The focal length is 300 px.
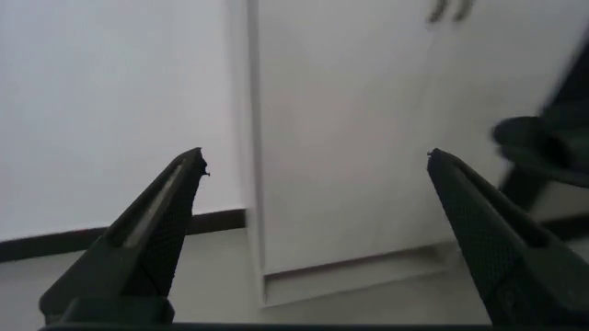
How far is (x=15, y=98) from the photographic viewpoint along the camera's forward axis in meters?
0.513

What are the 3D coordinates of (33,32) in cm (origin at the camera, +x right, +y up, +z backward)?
(-41.3, 21.4, -47.4)

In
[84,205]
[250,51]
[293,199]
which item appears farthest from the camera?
[84,205]

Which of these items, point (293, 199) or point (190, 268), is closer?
point (293, 199)

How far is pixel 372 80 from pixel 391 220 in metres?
0.318

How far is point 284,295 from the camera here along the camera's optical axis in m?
0.658

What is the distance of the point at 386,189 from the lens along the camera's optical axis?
533 mm

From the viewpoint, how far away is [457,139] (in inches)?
19.58

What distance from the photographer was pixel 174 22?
0.518 m

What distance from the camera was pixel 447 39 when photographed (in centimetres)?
38.8

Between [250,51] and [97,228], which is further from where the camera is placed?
[97,228]

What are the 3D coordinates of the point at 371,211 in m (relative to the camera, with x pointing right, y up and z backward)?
(0.147, -0.083, -0.562)

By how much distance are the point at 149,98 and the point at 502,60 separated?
1.966 feet

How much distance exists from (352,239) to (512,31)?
42.7 cm

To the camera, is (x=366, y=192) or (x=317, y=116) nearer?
(x=317, y=116)

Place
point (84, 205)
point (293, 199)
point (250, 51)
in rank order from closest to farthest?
point (250, 51), point (293, 199), point (84, 205)

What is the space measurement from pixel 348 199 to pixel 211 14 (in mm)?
405

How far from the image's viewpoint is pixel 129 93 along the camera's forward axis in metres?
0.558

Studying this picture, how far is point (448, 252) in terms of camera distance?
775 millimetres

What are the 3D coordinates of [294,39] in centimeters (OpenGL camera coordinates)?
(0.2, 14.2, -33.2)

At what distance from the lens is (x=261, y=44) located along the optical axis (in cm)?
32.4

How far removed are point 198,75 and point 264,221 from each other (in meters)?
0.308

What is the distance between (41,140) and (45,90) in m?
0.101
